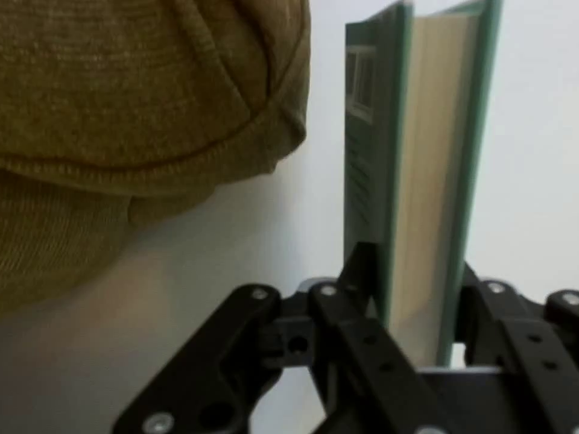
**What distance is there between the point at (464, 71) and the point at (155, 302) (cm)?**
40.3 centimeters

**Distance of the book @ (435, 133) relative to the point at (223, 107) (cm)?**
13.7 centimeters

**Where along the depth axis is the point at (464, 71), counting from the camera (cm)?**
11.5 centimeters

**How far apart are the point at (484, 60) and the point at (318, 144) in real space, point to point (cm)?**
33.8 centimeters

